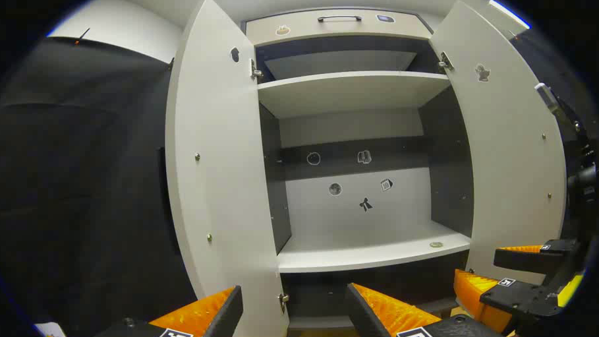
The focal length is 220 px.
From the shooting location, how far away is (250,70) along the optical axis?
38.1cm

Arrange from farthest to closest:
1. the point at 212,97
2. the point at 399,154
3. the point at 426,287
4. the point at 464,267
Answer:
the point at 399,154 > the point at 426,287 > the point at 464,267 > the point at 212,97

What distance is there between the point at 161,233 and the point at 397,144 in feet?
2.879

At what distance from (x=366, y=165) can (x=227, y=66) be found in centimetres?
44.8

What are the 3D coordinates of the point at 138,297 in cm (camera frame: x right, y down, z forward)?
(-58.2, 48.5, 43.7)

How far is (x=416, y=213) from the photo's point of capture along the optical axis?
0.531m

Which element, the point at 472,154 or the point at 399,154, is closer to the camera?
the point at 472,154

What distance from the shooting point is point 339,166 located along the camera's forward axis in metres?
0.580

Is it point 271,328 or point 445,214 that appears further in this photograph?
point 445,214

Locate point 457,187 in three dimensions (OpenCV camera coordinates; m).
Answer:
(0.365, 0.035, 0.386)

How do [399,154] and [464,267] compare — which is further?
[399,154]

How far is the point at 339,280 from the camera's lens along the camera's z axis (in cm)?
50.7

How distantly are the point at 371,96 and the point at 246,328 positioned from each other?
0.587 meters

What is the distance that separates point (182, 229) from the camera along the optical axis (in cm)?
16.0

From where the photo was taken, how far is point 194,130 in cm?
20.0

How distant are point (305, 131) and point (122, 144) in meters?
0.639

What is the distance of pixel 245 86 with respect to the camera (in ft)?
1.158

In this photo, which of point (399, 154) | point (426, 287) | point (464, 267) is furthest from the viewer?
point (399, 154)

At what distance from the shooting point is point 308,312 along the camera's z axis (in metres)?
0.386

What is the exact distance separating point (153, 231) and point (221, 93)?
657 millimetres

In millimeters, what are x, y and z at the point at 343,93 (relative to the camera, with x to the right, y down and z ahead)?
(101, -201, 460)

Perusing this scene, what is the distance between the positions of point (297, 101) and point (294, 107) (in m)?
0.031

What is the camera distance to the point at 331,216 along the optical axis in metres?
0.569
